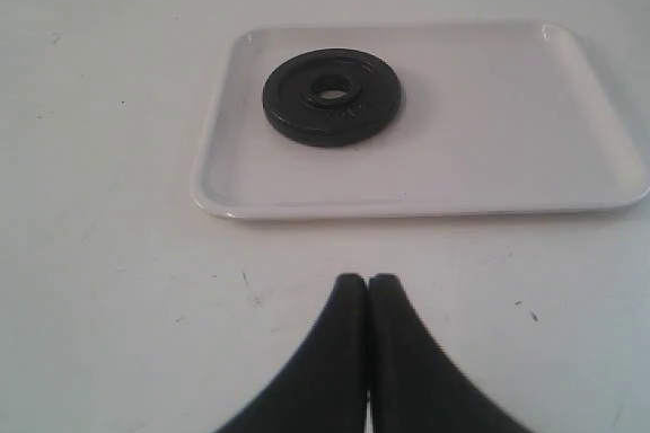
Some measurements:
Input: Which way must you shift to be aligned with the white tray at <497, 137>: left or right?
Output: Right.
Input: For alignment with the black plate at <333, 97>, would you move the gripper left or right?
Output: Left.
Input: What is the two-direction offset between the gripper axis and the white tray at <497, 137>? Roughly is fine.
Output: 8 cm to the right, then 3 cm down.
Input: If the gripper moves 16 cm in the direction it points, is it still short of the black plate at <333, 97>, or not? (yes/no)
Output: Yes.
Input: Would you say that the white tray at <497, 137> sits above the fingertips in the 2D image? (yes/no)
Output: Yes.
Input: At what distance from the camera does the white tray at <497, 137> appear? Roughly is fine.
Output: 35 cm.
